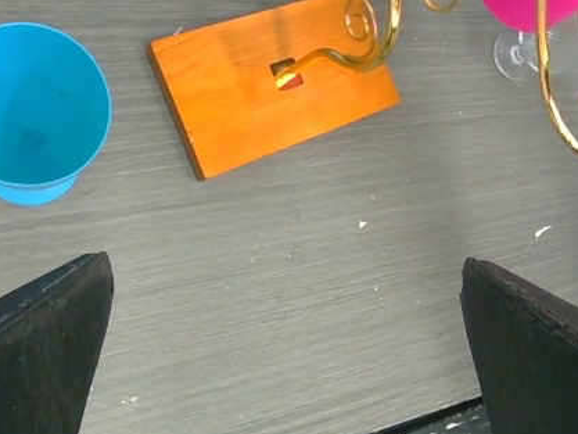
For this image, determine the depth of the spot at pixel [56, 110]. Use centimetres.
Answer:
38.7 centimetres.
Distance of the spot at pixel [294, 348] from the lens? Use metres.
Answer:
0.531 metres.
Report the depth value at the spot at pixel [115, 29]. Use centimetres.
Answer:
48.5 centimetres.
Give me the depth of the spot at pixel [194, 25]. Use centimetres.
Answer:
51.4 centimetres.
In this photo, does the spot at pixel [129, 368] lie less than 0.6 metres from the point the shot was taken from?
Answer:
Yes.
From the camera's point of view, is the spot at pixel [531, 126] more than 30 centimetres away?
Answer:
Yes.
